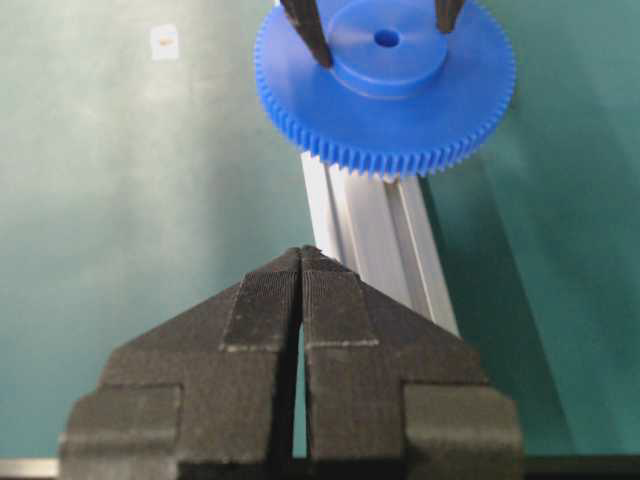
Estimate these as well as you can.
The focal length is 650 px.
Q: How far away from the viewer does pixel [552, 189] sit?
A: about 362 mm
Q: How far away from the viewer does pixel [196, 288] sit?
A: about 353 mm
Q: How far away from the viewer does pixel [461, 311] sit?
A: about 333 mm
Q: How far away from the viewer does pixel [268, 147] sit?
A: about 393 mm
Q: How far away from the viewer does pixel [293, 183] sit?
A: about 379 mm
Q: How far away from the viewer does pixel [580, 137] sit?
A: about 376 mm
